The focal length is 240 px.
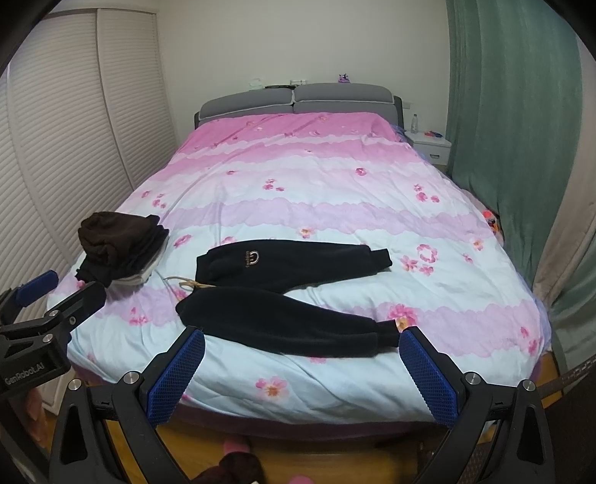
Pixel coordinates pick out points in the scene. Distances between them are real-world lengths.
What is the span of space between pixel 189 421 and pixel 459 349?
726 millimetres

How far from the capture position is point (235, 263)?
1.956 ft

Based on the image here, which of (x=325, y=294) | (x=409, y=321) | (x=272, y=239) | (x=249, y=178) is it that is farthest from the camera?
(x=249, y=178)

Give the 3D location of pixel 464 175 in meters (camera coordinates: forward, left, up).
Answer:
(1.558, -1.381, 0.580)

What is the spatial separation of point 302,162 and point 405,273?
0.695m

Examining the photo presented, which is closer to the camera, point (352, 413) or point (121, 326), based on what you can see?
point (352, 413)

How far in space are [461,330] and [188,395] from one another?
606 mm

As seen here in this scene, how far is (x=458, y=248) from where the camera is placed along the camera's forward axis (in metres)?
0.584

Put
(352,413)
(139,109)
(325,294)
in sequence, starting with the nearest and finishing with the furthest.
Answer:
(352,413), (325,294), (139,109)

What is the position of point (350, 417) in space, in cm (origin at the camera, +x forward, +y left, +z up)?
(35.4, -10.2, -33.7)

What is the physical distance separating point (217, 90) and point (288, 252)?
84.51 inches

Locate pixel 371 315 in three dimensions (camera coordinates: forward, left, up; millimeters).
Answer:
(473, -157, -156)

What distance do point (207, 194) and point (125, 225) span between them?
14.50 inches

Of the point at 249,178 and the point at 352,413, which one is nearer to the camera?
the point at 352,413

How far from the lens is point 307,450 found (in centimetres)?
60.5

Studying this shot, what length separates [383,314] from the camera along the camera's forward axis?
0.465 m

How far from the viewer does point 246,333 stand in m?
0.435

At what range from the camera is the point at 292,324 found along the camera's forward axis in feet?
1.491

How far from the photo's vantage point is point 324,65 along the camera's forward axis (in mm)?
1696

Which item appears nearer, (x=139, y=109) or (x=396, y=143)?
(x=396, y=143)

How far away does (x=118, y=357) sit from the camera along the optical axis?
40.6 centimetres

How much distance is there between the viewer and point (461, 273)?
50.8 centimetres

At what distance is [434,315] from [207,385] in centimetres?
50.0
